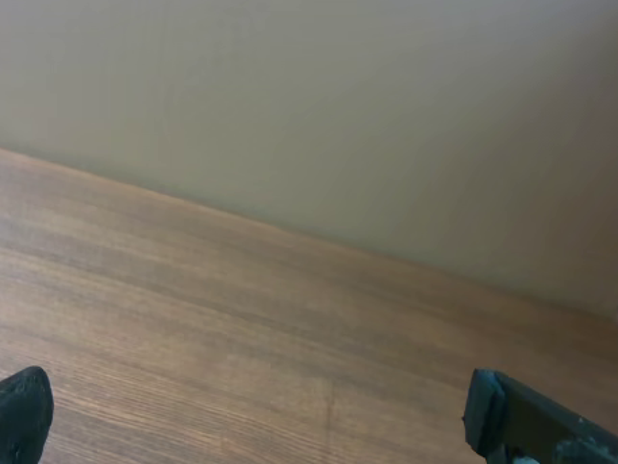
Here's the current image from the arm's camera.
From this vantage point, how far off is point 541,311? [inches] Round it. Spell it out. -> Twenty-five inches.
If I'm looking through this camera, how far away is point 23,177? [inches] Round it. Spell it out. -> Twenty-one inches.
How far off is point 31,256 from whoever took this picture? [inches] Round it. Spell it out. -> Sixteen inches.
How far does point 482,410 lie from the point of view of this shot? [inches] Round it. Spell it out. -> Four inches.
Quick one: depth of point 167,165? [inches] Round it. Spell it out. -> Twenty-four inches.
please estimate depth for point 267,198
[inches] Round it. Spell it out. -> Twenty-five inches.
